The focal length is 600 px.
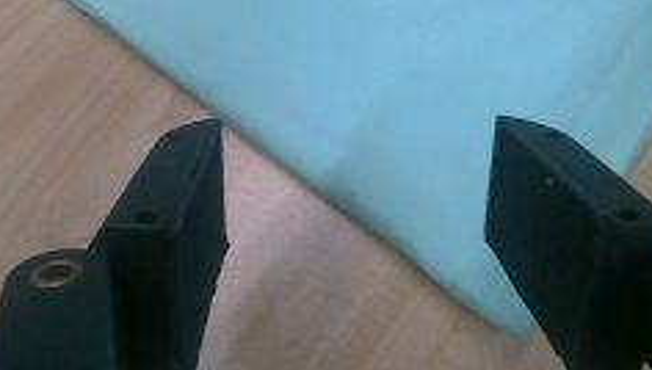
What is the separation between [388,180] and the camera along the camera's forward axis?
0.16 m

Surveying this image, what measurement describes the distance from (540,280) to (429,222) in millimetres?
66

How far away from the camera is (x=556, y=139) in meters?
0.09

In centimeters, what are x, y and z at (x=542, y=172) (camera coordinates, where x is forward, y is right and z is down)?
(8.6, 3.0, -0.2)

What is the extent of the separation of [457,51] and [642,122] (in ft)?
0.18

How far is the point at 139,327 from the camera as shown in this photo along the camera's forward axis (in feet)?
0.24

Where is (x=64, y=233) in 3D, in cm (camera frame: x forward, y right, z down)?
(14.5, -6.4, 1.2)

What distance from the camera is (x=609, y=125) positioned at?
167mm

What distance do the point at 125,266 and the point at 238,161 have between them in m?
0.09

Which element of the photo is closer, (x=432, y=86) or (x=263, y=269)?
(x=263, y=269)

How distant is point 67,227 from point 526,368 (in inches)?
4.44

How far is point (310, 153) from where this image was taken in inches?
6.17

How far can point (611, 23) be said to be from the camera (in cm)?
18.0

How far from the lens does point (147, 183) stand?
78 mm

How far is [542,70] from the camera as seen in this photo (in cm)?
17.2

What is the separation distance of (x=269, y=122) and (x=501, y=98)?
0.213ft

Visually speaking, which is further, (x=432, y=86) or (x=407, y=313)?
(x=432, y=86)

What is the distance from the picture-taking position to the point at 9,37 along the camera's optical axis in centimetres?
16.3

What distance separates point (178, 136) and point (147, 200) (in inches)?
0.77

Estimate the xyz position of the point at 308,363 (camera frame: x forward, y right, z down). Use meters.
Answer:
(0.138, -0.004, 0.040)
